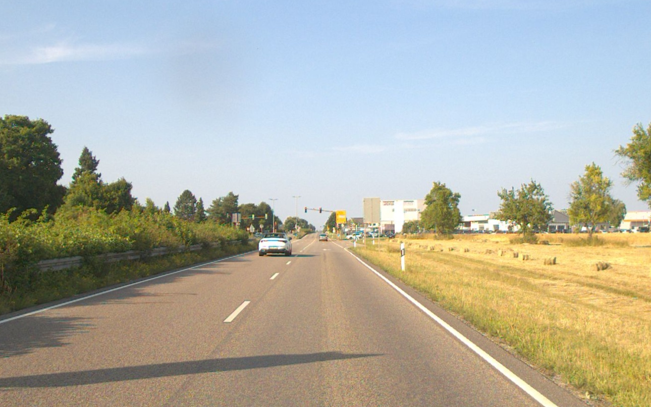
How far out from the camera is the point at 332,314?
1472 centimetres

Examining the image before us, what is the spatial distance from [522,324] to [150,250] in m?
18.4

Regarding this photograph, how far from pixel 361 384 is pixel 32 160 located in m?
65.4

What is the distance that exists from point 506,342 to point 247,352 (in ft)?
12.6

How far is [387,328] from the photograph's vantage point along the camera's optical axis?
500 inches

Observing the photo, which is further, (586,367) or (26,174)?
(26,174)

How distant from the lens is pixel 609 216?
7075 centimetres

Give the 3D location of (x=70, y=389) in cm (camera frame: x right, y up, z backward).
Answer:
(-242, -168, -776)

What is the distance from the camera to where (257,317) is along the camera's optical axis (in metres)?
14.2

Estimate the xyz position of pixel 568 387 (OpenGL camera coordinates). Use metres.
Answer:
(2.48, -1.79, -8.21)

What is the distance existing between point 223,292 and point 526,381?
12.4 meters

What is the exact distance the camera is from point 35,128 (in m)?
71.2

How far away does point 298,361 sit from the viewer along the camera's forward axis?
9520mm

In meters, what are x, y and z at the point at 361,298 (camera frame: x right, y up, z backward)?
(0.81, -2.06, -18.48)

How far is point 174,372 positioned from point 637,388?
4798mm

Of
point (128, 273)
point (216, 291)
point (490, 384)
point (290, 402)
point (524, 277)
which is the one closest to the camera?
point (290, 402)

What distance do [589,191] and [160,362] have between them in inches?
2669

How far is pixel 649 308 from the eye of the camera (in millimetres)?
19833

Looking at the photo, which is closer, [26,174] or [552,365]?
[552,365]

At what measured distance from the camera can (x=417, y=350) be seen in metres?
10.3

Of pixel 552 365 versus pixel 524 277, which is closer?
pixel 552 365

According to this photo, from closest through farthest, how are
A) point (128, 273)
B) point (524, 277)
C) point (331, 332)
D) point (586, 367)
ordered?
point (586, 367), point (331, 332), point (128, 273), point (524, 277)

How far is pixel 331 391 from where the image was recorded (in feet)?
25.6
